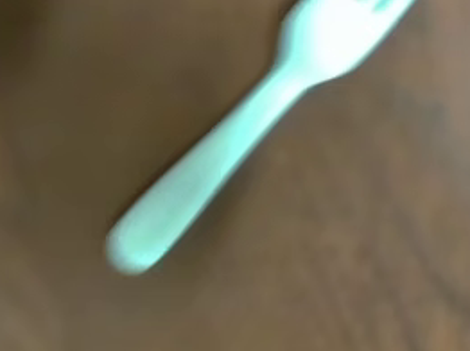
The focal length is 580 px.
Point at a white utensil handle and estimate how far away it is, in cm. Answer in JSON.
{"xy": [153, 226], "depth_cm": 23.3}
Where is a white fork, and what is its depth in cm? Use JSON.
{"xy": [343, 17], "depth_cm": 19.0}
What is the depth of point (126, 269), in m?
0.245
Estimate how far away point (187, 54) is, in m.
0.211
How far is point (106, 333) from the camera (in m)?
0.257
